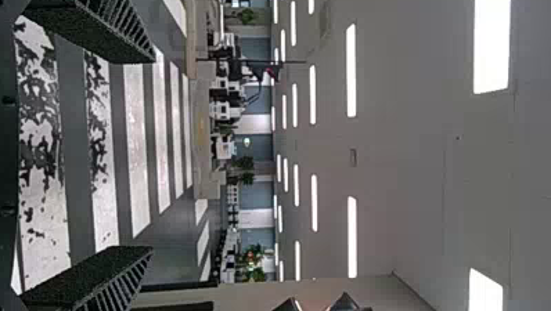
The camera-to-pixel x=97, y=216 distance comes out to 2.36 meters.
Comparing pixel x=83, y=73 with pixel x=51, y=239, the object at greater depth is pixel x=83, y=73.
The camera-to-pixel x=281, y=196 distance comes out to 13.46 meters.
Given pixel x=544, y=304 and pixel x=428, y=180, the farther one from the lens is pixel x=428, y=180.
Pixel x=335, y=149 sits 5.23 meters from the camera.
